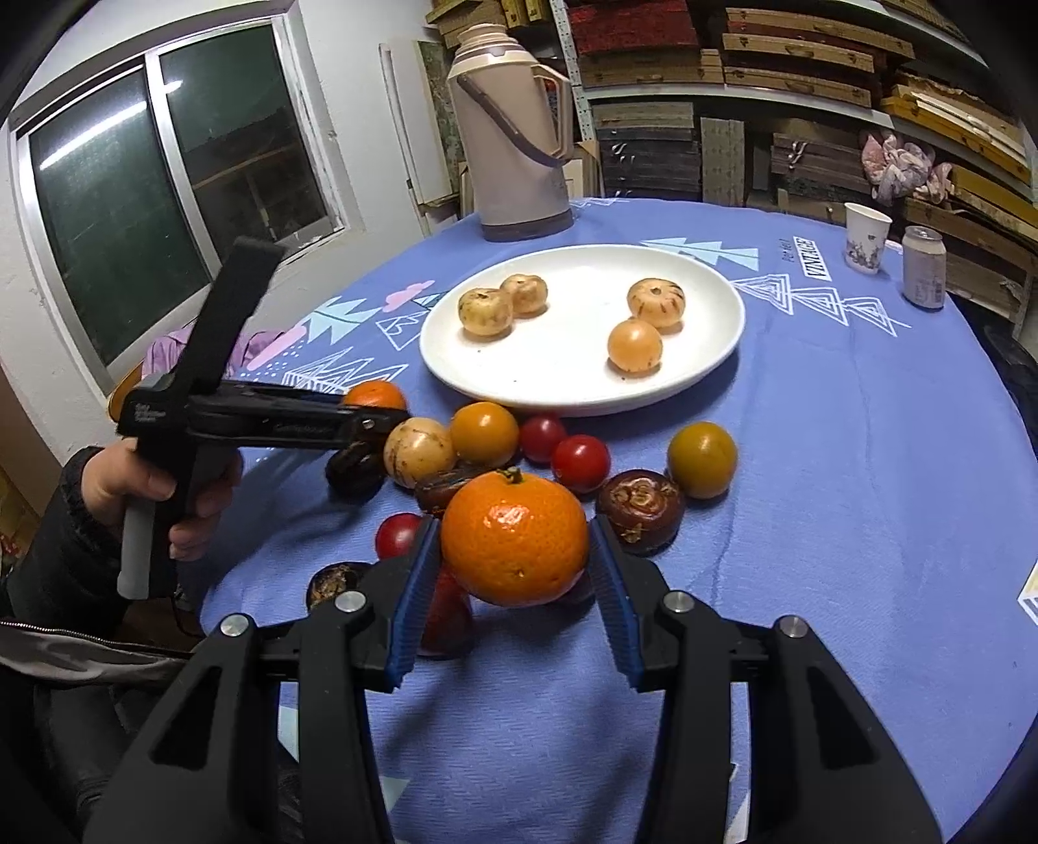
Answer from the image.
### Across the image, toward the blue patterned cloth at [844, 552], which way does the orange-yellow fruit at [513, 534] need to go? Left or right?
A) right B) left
A

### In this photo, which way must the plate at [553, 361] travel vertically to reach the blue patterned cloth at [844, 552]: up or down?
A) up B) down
B

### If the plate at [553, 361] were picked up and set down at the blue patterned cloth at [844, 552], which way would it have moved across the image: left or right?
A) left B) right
B

